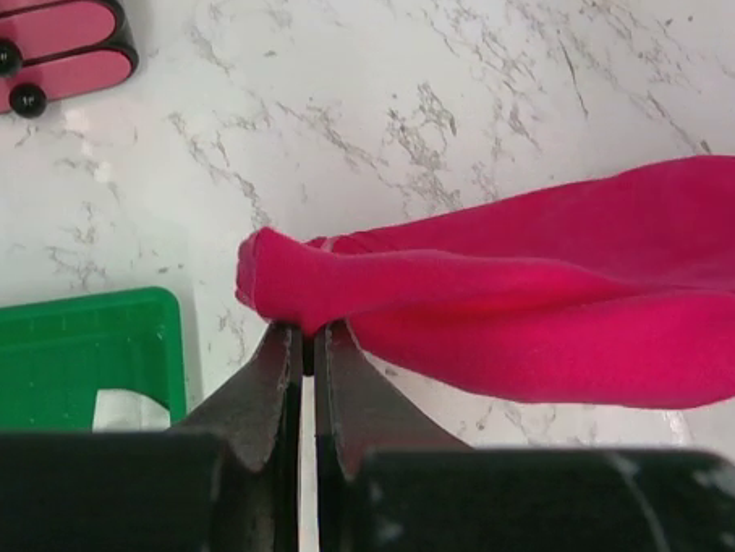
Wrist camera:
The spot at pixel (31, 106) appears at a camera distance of 0.504 m.
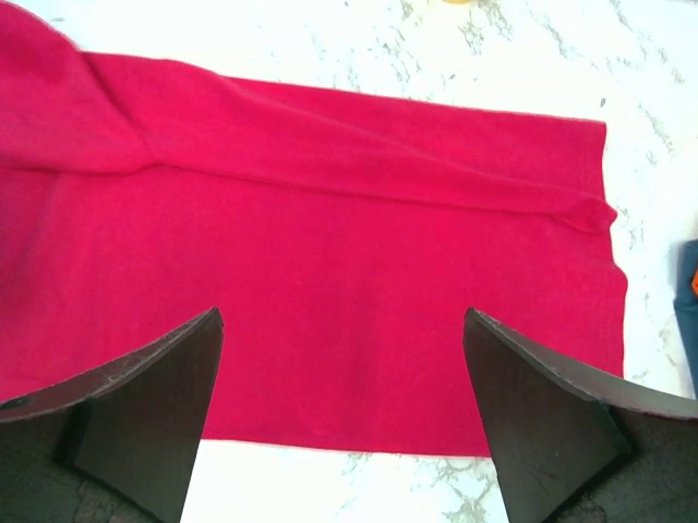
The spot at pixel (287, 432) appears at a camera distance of 0.328 m.
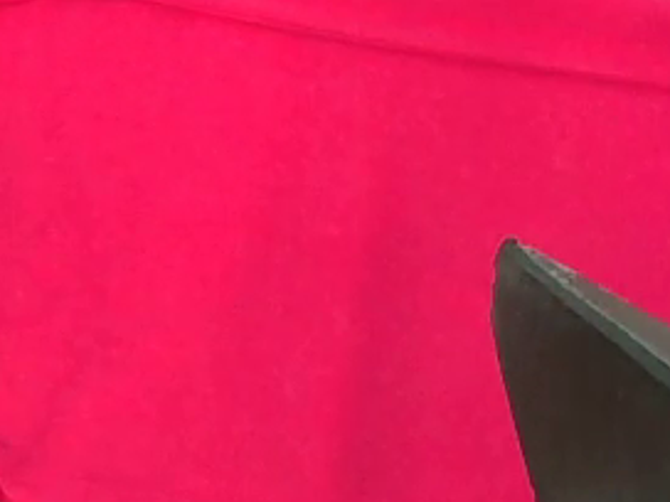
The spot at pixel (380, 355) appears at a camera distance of 0.403 m.
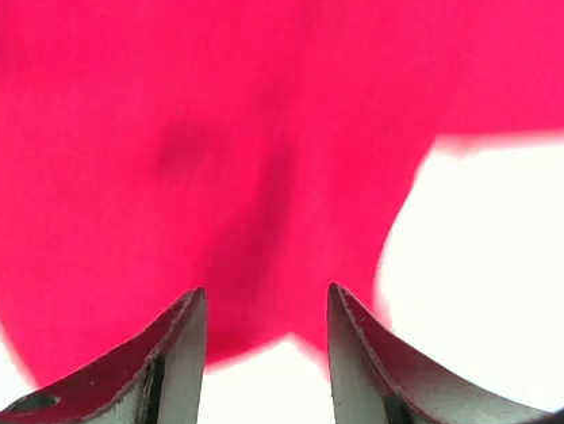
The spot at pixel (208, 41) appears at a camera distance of 0.190 m.
